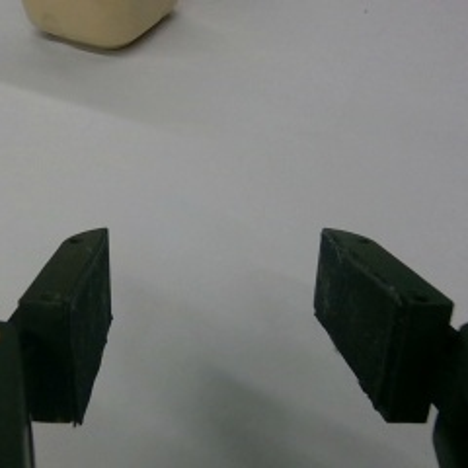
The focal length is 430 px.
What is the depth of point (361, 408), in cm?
11.7
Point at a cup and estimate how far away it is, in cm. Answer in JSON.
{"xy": [98, 20], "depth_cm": 23.6}
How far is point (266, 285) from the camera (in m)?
0.145
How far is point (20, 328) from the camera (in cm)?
7.0
